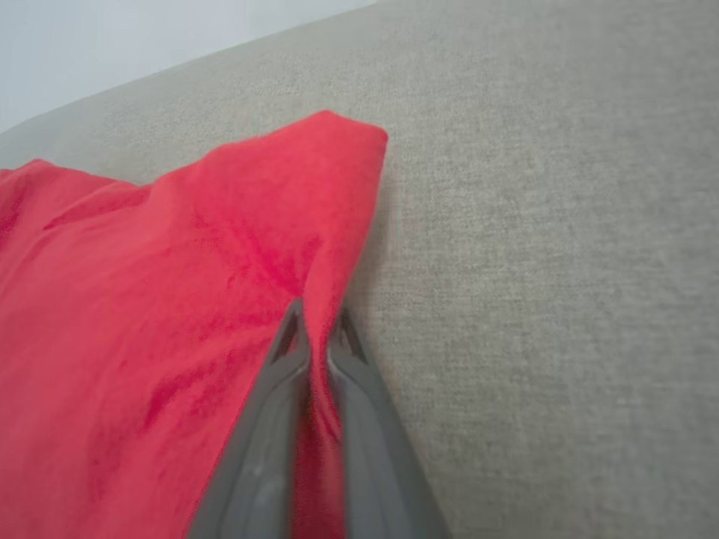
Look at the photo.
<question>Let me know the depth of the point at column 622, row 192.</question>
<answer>About 11.6 centimeters.</answer>
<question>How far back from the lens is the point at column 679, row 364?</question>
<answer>About 8.7 centimeters.</answer>
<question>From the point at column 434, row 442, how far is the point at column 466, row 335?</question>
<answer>About 3.0 centimeters.</answer>
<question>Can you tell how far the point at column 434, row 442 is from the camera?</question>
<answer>About 8.9 centimeters.</answer>
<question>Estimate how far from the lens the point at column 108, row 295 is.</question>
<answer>About 12.5 centimeters.</answer>
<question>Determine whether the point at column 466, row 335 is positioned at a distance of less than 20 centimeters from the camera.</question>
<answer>Yep.</answer>
